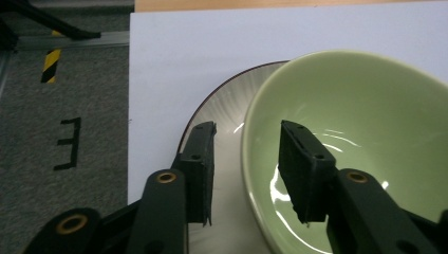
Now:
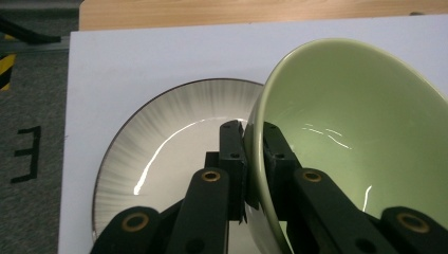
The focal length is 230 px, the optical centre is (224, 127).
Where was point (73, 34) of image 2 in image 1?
[132, 15]
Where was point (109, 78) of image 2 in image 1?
[171, 61]
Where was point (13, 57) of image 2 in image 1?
[58, 52]
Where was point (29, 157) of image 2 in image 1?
[69, 146]
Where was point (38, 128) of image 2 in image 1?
[78, 119]
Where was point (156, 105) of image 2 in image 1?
[231, 87]
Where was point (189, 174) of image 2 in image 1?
hidden
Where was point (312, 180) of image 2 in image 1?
on the gripper
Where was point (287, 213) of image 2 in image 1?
on the gripper
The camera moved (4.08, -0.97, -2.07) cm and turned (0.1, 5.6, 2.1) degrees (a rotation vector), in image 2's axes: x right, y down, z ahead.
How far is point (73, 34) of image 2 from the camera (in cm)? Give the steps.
In image 1: (132, 15)
Lens distortion: small
Without the rotation = (132, 15) rotated by (-0.1, -5.6, -2.1) degrees = (101, 14)
Disparity in x = 101 - 73 = 28 px
Pixels from centre = 101 - 224 = -123 px
Depth = (focal length * move right - pixels from centre * move ahead) / disparity = (230 * 4.08 - (-123) * (-2.07)) / 28 = (938.4 - 254.61) / 28 = 683.79 / 28 = 24.4 cm
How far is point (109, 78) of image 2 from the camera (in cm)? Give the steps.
In image 1: (171, 61)
Lens distortion: small
Without the rotation = (171, 61) rotated by (-0.1, -5.6, -2.1) degrees = (144, 62)
Disparity in x = 144 - 109 = 35 px
Pixels from centre = 144 - 224 = -80 px
Depth = (focal length * move right - pixels from centre * move ahead) / disparity = (230 * 4.08 - (-80) * (-2.07)) / 35 = (938.4 - 165.6) / 35 = 772.8 / 35 = 22.1 cm
